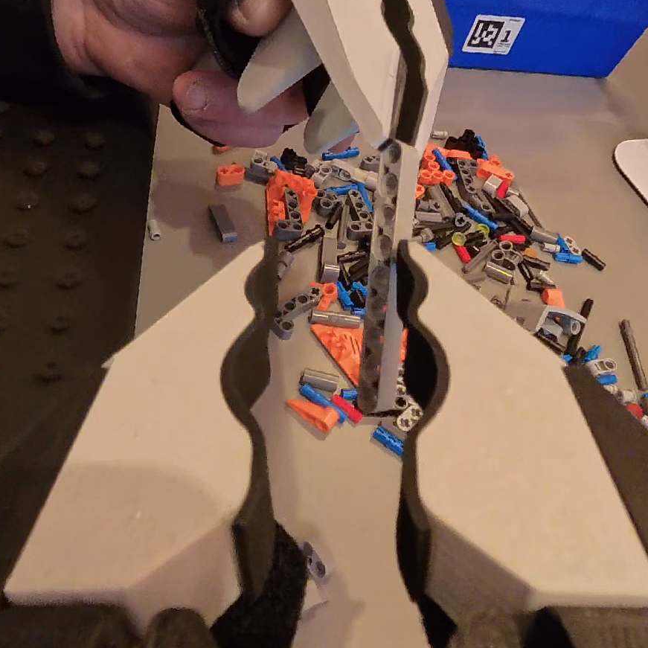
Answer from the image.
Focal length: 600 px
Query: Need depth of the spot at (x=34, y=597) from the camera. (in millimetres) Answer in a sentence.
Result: Seen from the camera, the spot at (x=34, y=597) lies at a depth of 64 millimetres.
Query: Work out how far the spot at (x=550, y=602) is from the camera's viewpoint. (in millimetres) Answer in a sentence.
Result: The spot at (x=550, y=602) lies at roughly 63 millimetres from the camera.
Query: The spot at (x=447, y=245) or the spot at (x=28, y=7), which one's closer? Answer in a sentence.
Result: Depth-wise, of the spot at (x=28, y=7) and the spot at (x=447, y=245), the nearer is the spot at (x=28, y=7).
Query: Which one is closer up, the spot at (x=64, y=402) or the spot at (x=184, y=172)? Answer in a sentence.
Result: Looking at the spot at (x=64, y=402) and the spot at (x=184, y=172), the camera sits closer to the spot at (x=64, y=402).
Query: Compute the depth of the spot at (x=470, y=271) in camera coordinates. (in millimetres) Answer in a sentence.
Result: From the viewpoint of this photo, the spot at (x=470, y=271) is 332 millimetres away.
